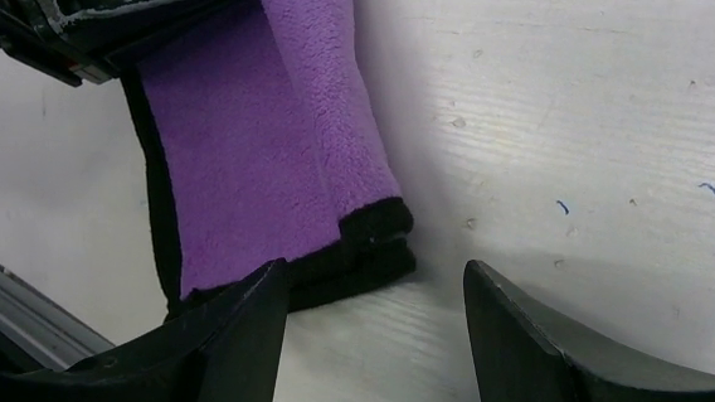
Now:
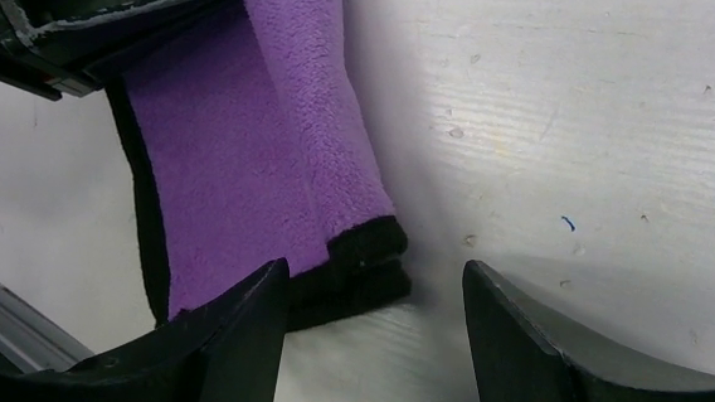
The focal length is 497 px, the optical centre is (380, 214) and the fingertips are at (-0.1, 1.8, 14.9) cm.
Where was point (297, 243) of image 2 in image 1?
[307, 225]
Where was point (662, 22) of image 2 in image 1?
[652, 21]
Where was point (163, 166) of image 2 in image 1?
[175, 153]
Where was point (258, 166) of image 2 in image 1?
[270, 153]
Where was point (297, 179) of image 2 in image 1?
[308, 165]
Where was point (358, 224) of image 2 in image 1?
[368, 203]
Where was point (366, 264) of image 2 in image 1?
[376, 240]
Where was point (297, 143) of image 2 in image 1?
[311, 128]
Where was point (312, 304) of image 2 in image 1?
[321, 281]
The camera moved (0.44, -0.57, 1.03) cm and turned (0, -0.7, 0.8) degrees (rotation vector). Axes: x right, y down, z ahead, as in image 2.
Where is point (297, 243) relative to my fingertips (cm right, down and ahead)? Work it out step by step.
Match in image 1: (307, 225)
Lens distortion: small
With the camera's turn undone = (307, 225) rotated by (0, 0.7, -0.8) degrees = (313, 226)
Shift in y = 226 − 243 = -17 px
Pixels from centre = 226 − 214 = 12 px
Depth = (focal length × move down − pixels from centre × move ahead) / shift = (497 × (-0.57) − 12 × 1.03) / (-17) = (-283.29 − 12.36) / (-17) = -295.65 / (-17) = 17.4 cm
Right of the camera = (x − centre x) × depth / focal length = (297 − 380) × 17.4 / 497 = -2.9 cm
Down from the camera = (y − centre y) × depth / focal length = (243 − 214) × 17.4 / 497 = 1.0 cm
From the fingertips = (right, down, depth) − fingertips = (-2.9, 1.0, 17.4) − (-0.1, 1.8, 14.9) = (-2.8, -0.8, 2.5) cm
Between the fingers? no
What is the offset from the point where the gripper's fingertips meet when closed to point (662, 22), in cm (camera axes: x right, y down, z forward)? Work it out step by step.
Match in image 1: (652, 21)
Lens distortion: small
With the camera's turn undone = (652, 21) rotated by (0, 0.7, -0.8) degrees = (657, 16)
Shift in y = 16 − 22 = -6 px, too small to triangulate
Depth by eye ≈ 13.5 cm
Right of the camera ≈ 7.8 cm
Down from the camera ≈ -5.3 cm
From the fingertips = (right, down, depth) − fingertips = (7.8, -5.3, 13.5) − (-0.1, 1.8, 14.9) = (7.9, -7.1, -1.4) cm
Between the fingers? no
